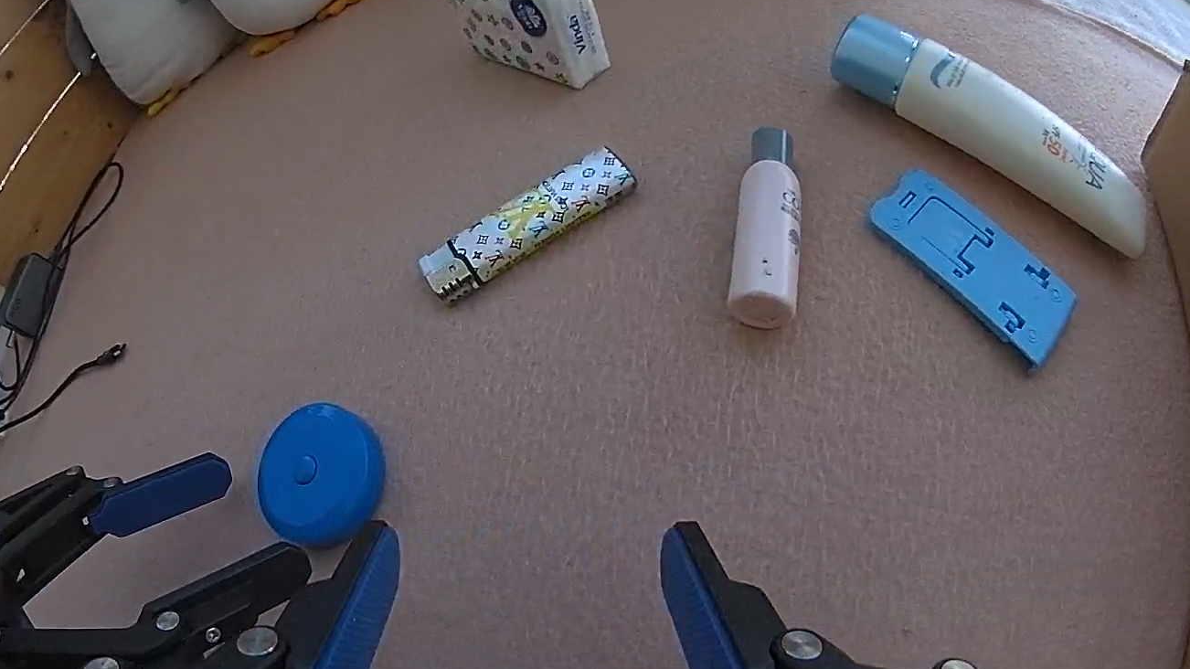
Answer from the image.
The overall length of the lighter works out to 8.1 centimeters.
